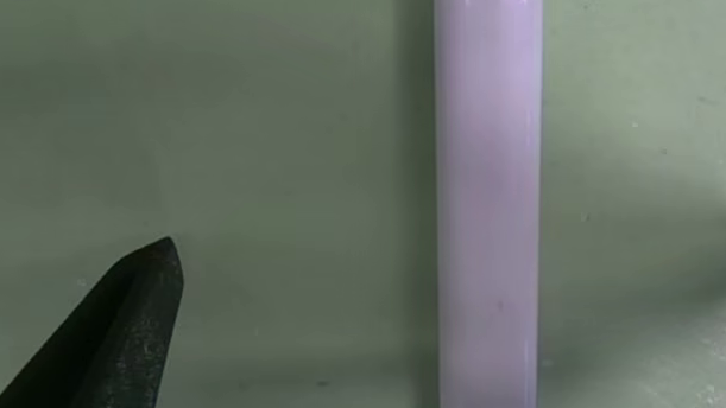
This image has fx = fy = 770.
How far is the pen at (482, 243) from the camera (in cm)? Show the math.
Physical size ≈ 1.5 cm
Opposite edges: (437, 243), (538, 243)
Size in pixels = 538 − 437 = 101 px
Distance from the camera = focal length × physical size / size in pixels = 770 × 1.5 / 101 = 11.4 cm
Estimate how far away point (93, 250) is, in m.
0.131
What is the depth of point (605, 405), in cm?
13.9
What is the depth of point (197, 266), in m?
0.132
